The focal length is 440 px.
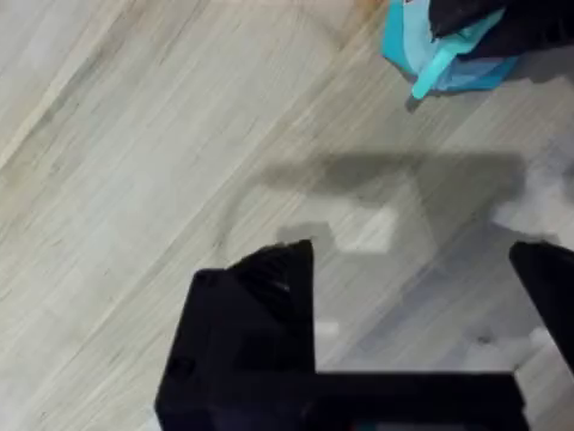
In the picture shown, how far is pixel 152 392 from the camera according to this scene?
32.8 centimetres

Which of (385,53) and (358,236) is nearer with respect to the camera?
(385,53)

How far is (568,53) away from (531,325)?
17.2cm

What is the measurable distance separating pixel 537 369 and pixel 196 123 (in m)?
0.28

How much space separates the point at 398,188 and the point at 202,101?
0.486 ft

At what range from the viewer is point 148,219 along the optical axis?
0.32 metres

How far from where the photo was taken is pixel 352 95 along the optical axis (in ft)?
0.94

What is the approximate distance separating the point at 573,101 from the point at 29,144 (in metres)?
0.38

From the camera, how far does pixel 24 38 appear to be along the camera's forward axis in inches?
13.17

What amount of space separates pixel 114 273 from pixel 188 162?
100 millimetres

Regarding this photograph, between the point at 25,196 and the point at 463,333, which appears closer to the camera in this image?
the point at 463,333

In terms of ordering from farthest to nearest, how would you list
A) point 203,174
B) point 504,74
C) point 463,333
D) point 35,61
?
point 35,61 > point 203,174 > point 463,333 > point 504,74

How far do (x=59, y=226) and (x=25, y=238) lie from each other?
30mm

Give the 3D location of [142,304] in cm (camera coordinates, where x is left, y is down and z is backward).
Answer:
(10.5, 6.5, -32.6)

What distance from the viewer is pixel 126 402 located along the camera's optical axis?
0.33 m

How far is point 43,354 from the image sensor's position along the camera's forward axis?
0.35 meters

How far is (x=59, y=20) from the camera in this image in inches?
12.91

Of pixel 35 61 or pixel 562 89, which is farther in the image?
pixel 35 61

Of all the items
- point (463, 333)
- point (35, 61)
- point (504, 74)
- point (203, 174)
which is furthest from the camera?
point (35, 61)

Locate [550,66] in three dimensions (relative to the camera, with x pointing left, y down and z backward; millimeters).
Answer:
(-164, -92, -261)

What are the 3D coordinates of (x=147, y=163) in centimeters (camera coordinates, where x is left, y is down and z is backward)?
(9.9, -3.7, -32.0)

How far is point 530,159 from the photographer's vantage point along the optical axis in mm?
266

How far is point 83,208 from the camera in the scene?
33.2 cm
